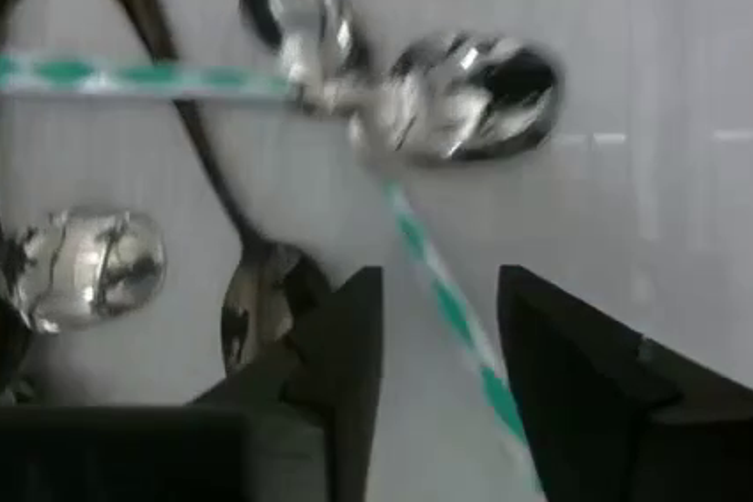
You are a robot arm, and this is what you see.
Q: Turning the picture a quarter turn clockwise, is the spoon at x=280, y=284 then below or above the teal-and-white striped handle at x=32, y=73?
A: below
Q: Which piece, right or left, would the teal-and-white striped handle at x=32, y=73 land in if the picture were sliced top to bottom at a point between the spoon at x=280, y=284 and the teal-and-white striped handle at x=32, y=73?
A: left
